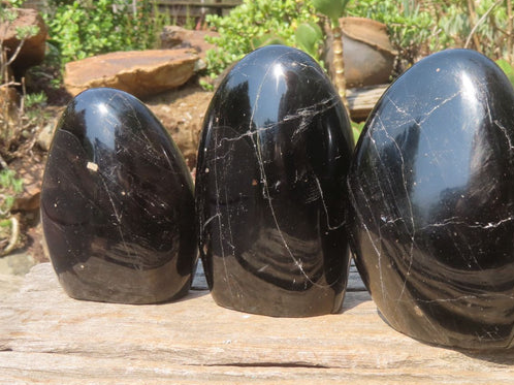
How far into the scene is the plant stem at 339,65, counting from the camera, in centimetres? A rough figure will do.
Roughly 157 cm
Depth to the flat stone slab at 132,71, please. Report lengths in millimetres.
Roughly 1882 mm
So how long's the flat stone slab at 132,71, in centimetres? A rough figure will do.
Roughly 25 cm
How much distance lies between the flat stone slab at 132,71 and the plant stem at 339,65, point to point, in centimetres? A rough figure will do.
Roughly 49 cm
